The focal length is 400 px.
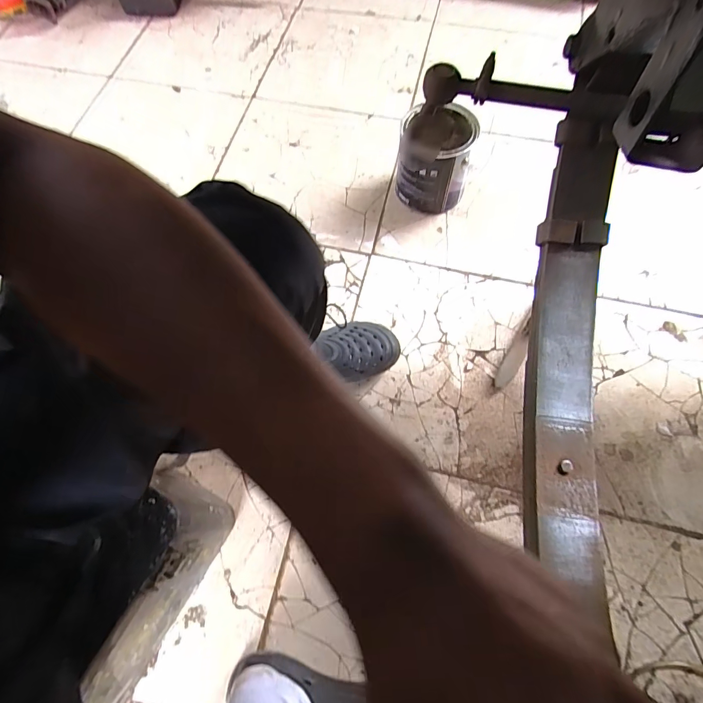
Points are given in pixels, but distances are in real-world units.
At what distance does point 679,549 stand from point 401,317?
57.2 cm

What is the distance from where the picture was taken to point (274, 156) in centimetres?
101.7

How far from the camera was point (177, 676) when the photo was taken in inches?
22.44

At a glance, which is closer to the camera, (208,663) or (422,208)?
(208,663)

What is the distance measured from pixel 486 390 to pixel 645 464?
0.27 m

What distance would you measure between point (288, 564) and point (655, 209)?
104.7 centimetres

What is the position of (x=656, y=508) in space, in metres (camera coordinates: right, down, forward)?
(0.480, 0.248, 0.629)

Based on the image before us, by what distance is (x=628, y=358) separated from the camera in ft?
2.35

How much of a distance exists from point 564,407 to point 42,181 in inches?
18.92

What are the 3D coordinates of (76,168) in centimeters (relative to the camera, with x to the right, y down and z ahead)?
(-13.4, -8.9, 19.4)

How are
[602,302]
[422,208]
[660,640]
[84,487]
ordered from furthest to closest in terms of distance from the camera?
1. [422,208]
2. [602,302]
3. [660,640]
4. [84,487]

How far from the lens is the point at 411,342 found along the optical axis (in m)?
0.77

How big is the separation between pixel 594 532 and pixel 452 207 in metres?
0.66

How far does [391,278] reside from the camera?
0.82 metres

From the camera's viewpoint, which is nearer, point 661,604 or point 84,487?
point 84,487

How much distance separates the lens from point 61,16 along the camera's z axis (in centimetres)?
104.7

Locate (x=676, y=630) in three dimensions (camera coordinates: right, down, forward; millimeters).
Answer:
(464, 398, 569)

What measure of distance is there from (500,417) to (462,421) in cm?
6.6

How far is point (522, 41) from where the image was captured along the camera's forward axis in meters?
0.95

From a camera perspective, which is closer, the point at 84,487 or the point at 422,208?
the point at 84,487

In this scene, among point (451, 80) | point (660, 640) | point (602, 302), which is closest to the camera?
point (451, 80)

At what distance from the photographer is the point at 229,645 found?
0.58 meters

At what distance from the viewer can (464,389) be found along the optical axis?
2.374 feet
